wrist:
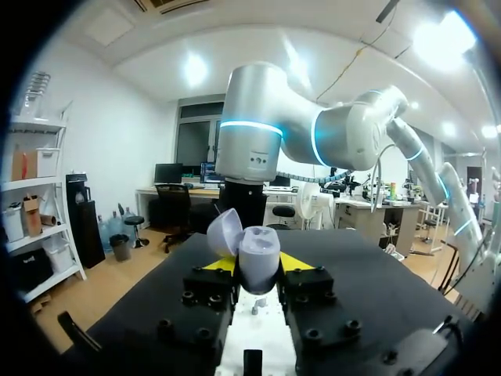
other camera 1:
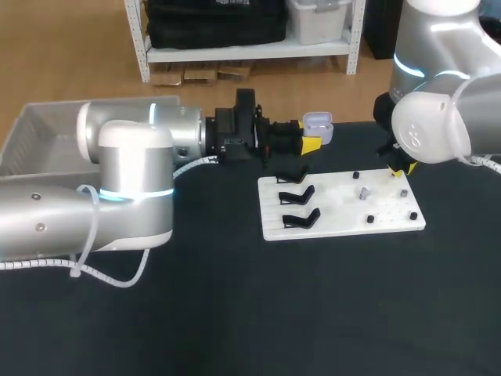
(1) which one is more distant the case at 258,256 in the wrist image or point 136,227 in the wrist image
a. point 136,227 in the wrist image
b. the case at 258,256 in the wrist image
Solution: a. point 136,227 in the wrist image
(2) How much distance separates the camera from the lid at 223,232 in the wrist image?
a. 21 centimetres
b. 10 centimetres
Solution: b. 10 centimetres
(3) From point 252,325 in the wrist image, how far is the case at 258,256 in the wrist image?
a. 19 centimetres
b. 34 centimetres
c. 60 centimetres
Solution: a. 19 centimetres
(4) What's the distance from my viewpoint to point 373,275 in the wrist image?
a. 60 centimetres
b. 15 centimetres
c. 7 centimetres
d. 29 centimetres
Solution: d. 29 centimetres
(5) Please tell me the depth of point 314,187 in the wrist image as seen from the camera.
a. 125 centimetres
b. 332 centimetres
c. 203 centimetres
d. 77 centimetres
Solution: a. 125 centimetres
